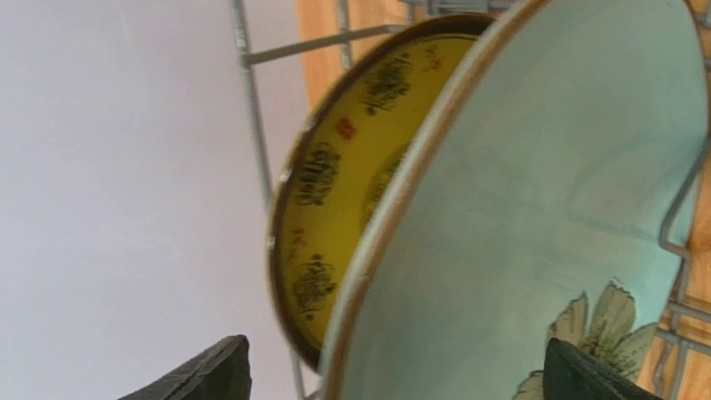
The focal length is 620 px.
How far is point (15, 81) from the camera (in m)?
0.265
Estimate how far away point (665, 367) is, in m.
0.289
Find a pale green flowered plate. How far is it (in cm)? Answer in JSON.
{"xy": [513, 289], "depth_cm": 18.4}
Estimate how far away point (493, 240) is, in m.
0.159
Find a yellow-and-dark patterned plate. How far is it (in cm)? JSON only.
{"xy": [348, 167], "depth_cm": 22.3}
